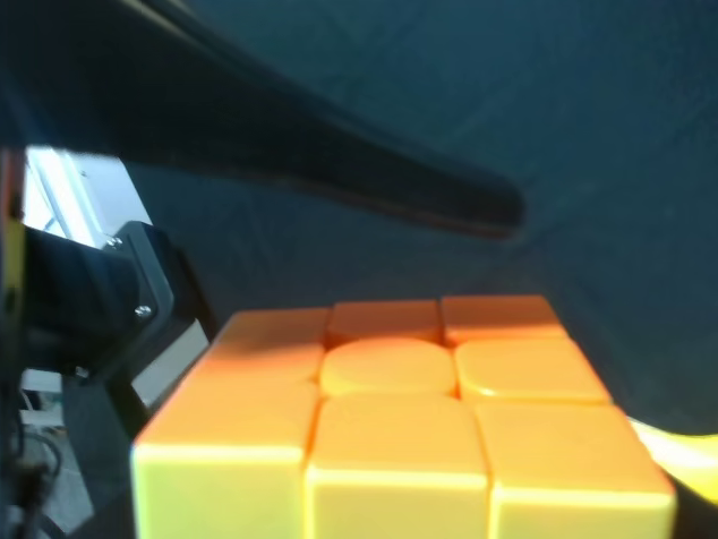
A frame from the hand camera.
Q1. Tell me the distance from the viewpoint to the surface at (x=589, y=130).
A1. 37.8 cm

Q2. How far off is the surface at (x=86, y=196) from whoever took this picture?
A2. 86.8 cm

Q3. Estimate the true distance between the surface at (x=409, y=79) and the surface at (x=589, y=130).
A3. 12.1 cm

